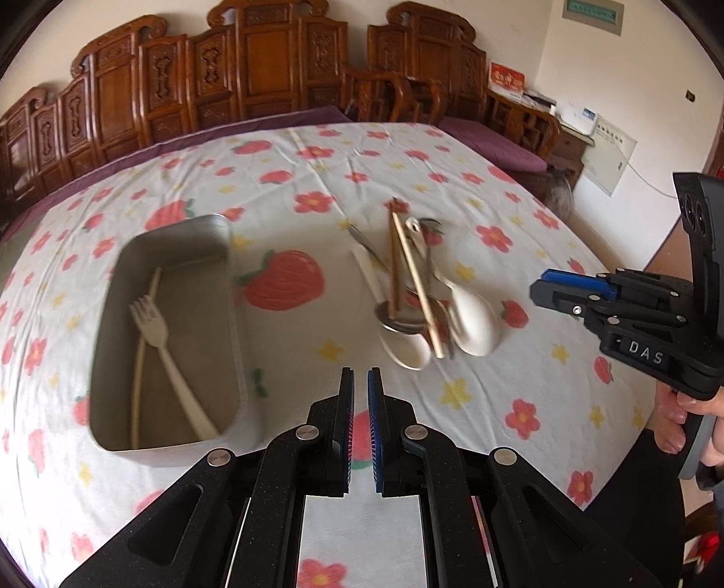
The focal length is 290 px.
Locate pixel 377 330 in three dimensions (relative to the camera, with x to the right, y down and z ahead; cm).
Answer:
(1.3, 3.0, 23.9)

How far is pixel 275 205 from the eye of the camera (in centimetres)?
34.9

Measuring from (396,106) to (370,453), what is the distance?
0.845 m

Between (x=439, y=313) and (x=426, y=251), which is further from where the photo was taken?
(x=426, y=251)

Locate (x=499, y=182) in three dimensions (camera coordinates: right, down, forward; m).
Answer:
(0.267, -0.220, 0.484)

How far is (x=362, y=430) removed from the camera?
184 millimetres

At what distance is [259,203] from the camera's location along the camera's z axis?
0.349 metres

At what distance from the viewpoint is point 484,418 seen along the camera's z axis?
0.194m

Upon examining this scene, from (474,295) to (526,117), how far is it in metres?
1.385

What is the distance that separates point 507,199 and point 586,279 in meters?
0.340

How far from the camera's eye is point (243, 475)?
0.064 m

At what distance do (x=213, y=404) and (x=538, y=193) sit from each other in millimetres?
1411

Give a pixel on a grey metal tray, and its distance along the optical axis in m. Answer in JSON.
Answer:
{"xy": [222, 236], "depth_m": 0.257}

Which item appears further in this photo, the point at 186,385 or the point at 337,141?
the point at 337,141

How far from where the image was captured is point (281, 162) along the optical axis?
0.439 metres

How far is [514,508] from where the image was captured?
4.2 cm

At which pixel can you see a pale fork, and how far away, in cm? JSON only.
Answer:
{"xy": [149, 327], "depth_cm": 20.1}

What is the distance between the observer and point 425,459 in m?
0.067

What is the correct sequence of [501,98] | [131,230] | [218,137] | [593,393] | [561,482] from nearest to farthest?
[561,482] → [593,393] → [131,230] → [218,137] → [501,98]
